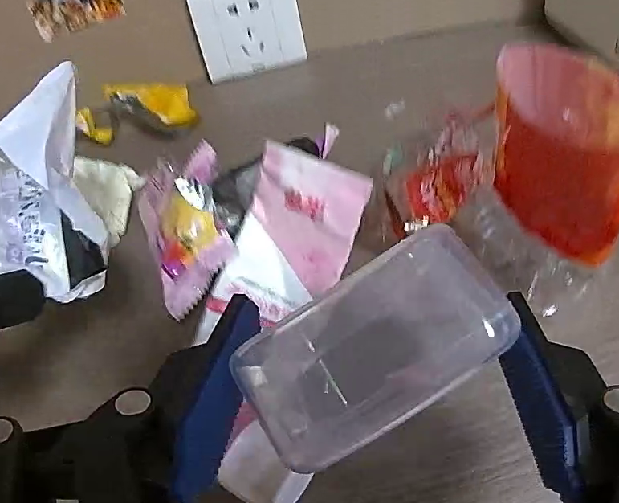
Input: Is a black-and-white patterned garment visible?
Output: No
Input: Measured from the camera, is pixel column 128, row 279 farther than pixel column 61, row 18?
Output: No
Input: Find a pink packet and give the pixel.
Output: column 299, row 229
